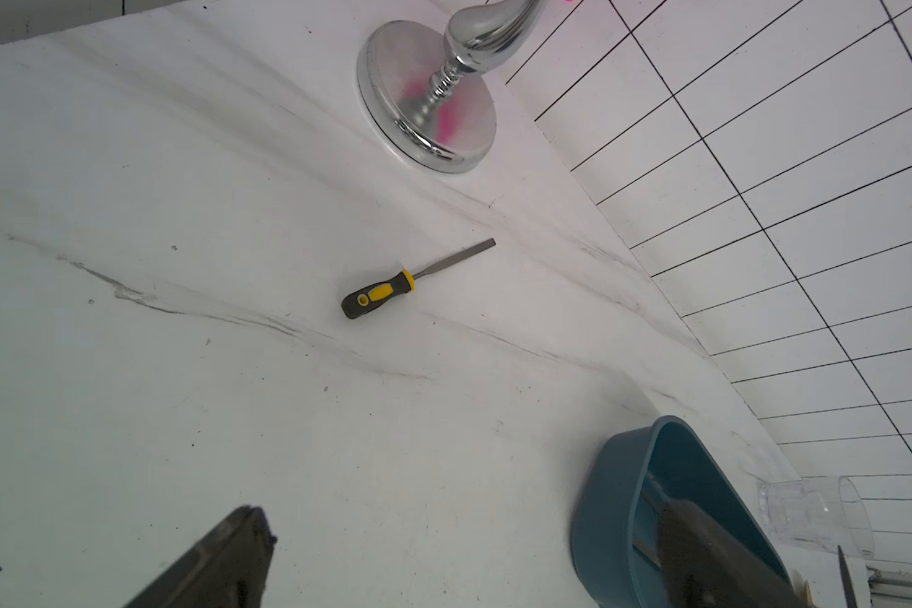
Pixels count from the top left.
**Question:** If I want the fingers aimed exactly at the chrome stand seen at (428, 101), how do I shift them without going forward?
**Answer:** left: 1.6 cm, then up: 5.5 cm

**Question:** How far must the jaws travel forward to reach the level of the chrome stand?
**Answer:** 35.4 cm

